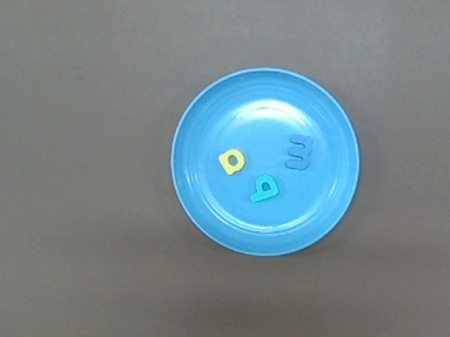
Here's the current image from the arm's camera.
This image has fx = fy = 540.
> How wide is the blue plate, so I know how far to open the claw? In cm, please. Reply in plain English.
My estimate is 19.7 centimetres.
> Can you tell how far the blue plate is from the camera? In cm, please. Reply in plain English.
Somewhere near 57.7 centimetres.
